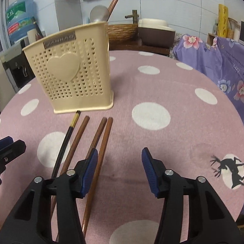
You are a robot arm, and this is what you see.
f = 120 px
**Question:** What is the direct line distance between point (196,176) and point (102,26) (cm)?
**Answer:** 23.7

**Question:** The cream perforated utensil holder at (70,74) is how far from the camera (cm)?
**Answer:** 15.8

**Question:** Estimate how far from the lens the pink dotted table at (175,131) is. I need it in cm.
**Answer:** 17.9

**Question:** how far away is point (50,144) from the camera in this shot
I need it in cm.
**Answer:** 17.3

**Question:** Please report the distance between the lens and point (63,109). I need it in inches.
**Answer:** 8.6

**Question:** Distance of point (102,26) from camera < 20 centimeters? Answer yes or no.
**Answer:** yes

